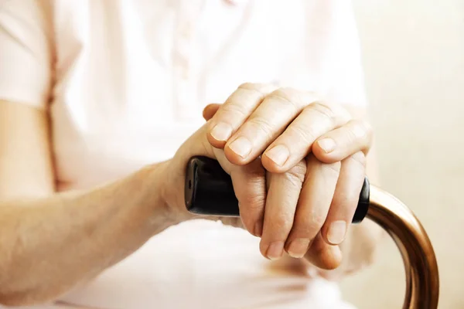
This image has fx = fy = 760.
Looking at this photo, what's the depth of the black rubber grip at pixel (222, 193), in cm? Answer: 49.8 cm, roughly.
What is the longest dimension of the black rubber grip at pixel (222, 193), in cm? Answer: Maybe 12.0 cm.
